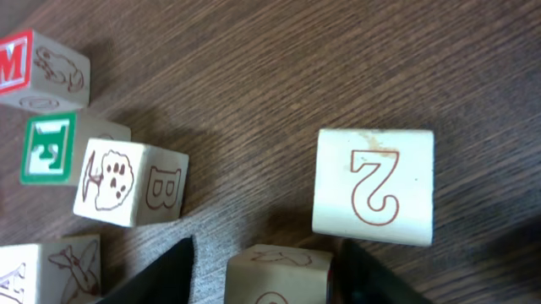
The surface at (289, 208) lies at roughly 112 millimeters from the camera.
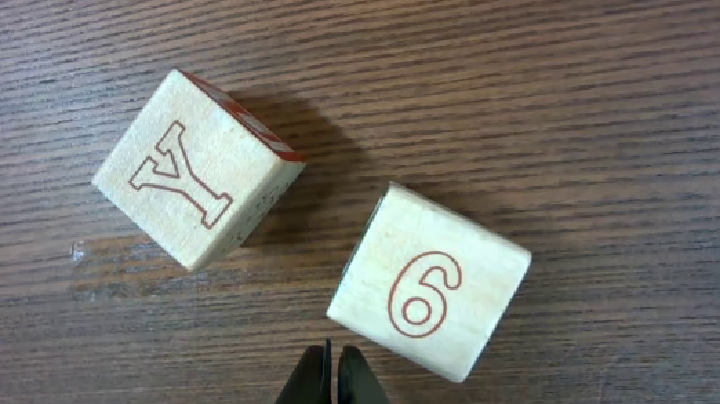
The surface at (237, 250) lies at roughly 119 millimeters from the camera.
